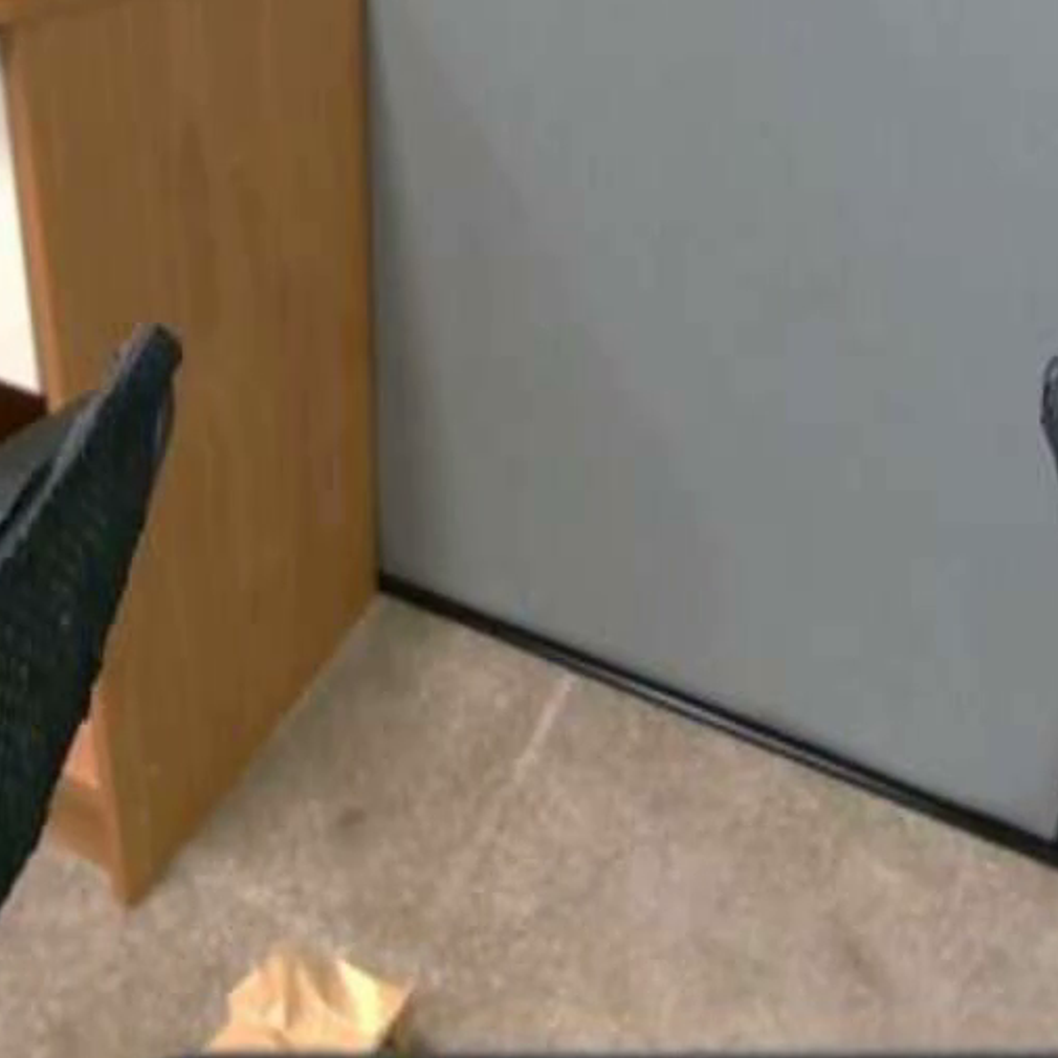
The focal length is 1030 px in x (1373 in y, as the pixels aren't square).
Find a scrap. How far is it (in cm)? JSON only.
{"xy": [315, 1004], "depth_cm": 54.9}
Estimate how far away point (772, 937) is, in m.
0.653
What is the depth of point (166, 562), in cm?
64.8
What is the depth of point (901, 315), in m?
0.649
